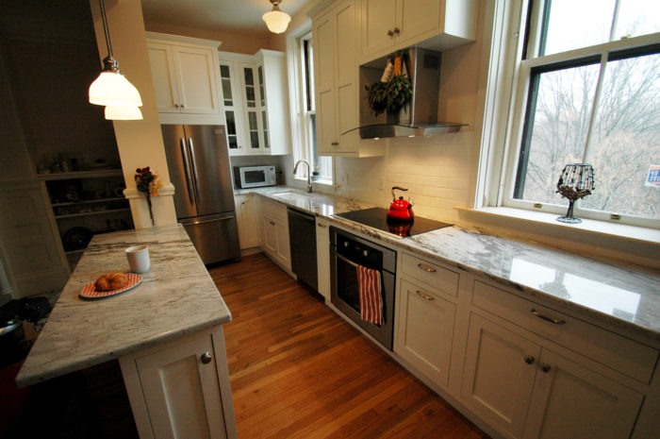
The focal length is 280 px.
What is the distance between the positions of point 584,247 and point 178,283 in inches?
80.3

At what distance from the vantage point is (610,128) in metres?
1.46

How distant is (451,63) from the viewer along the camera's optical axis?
1.93m

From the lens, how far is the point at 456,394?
1.52 meters

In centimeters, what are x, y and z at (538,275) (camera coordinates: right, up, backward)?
(92, -24, -121)

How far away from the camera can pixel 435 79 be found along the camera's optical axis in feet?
6.48

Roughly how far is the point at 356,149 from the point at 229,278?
2198 millimetres

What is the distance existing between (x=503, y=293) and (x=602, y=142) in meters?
1.05

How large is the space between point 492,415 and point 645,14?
6.76ft

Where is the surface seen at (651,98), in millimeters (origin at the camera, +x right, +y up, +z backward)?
(1543, 580, -1328)

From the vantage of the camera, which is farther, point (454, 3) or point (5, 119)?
point (5, 119)

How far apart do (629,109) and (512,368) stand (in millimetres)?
1414

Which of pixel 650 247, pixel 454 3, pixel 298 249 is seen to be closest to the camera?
pixel 650 247

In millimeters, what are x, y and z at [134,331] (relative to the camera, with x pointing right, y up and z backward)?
(-664, -381, -938)

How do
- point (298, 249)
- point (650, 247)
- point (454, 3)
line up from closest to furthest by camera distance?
point (650, 247)
point (454, 3)
point (298, 249)

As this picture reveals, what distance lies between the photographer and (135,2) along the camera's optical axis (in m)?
2.05

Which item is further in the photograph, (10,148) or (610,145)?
(10,148)

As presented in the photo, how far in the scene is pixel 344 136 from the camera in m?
2.56

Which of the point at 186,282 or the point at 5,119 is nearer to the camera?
the point at 186,282

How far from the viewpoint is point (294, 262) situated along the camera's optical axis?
10.2 ft

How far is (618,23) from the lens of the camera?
1.39 meters

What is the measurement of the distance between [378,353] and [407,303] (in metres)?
0.61

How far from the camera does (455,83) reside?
1.91 m
